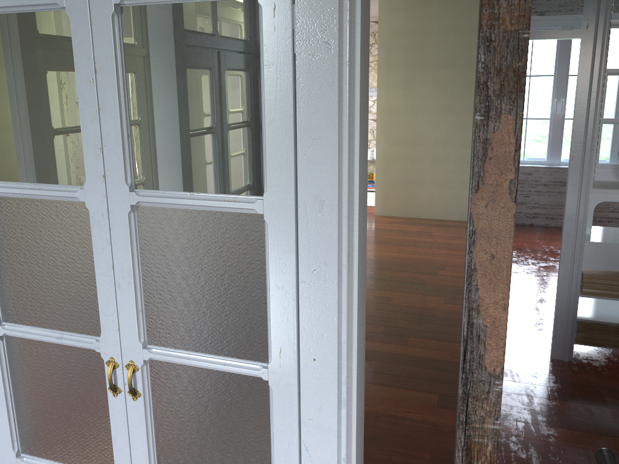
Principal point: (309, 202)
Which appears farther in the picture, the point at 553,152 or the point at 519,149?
the point at 553,152

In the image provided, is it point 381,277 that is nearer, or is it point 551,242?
point 381,277

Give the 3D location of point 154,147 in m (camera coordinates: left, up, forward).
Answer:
(0.38, 0.13, 1.32)

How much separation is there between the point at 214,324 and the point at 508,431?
2.27 m

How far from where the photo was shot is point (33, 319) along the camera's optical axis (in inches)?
61.5

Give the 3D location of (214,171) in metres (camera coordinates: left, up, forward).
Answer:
(0.23, 0.07, 1.28)

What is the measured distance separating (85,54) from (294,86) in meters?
0.54

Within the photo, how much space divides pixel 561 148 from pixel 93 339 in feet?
22.4

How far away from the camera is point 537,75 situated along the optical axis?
6.90m

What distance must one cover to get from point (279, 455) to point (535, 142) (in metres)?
6.63

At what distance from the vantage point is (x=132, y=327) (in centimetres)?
144

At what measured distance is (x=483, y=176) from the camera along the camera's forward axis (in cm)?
82

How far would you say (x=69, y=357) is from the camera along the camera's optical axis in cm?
155

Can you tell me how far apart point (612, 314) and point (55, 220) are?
3.62 m

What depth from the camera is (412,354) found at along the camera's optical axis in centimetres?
378

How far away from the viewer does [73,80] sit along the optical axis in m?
1.35

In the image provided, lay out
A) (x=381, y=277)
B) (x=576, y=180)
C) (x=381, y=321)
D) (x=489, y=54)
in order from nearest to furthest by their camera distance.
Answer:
1. (x=489, y=54)
2. (x=576, y=180)
3. (x=381, y=321)
4. (x=381, y=277)

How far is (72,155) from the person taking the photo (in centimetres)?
140

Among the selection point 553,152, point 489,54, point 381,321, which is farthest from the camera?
point 553,152

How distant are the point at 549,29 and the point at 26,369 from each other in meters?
3.32

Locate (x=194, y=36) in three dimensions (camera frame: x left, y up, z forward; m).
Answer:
(0.26, 0.38, 1.23)

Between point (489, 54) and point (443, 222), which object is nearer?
point (489, 54)

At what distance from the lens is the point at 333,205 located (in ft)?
3.87
